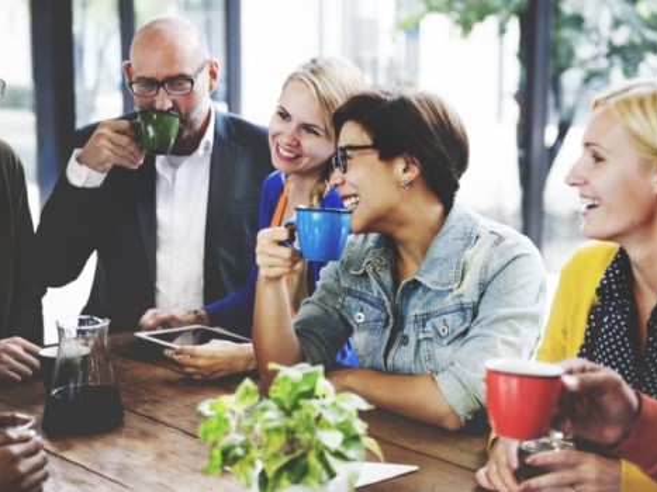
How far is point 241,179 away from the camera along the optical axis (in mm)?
2799

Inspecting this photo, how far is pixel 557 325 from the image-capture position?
5.44ft

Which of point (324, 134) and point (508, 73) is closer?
point (324, 134)

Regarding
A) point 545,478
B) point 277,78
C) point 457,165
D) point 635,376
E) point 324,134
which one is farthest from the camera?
point 277,78

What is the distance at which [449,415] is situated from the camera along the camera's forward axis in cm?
159

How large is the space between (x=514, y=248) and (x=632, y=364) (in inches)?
13.9

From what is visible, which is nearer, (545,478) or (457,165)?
(545,478)

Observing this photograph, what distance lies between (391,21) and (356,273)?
128 inches

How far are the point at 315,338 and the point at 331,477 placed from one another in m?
0.88

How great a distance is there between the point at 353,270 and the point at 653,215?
69 centimetres

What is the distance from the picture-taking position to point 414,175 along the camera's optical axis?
1.91 m

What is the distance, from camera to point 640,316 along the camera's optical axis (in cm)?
159

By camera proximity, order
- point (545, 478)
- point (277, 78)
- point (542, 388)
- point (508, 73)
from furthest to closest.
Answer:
point (277, 78), point (508, 73), point (545, 478), point (542, 388)

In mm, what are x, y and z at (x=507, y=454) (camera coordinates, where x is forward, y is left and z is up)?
(1319, -271, -317)

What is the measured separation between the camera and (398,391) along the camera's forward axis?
65.1 inches

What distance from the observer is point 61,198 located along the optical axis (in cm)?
262

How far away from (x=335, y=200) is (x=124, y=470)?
106 centimetres

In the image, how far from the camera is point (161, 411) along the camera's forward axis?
5.60 feet

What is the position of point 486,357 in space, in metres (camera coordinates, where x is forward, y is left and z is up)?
(1.65, -0.30, -0.21)

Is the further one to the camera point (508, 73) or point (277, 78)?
point (277, 78)

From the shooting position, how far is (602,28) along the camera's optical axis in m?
3.89

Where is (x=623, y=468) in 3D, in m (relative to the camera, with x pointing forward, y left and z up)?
(1.33, -0.45, -0.34)

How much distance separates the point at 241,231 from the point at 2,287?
0.73 meters
